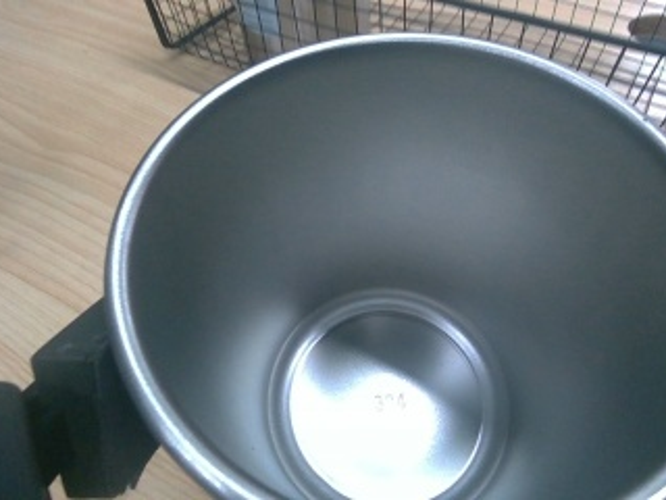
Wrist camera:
Need the farther of the spot at pixel 579,317 and the spot at pixel 26,215 from the camera. Answer: spot at pixel 26,215
I want to know how far the spot at pixel 306,132 is from the camera. I need it in m. Digits only. Answer: 0.096
Report the depth value at the spot at pixel 623,313. I need it in m. Digits only. Answer: 0.082
between the spot at pixel 171,223 and the spot at pixel 400,201 which is further from camera Answer: spot at pixel 400,201
Depth estimate for the spot at pixel 169,201, please. I need it in m. Digits only. Answer: 0.078
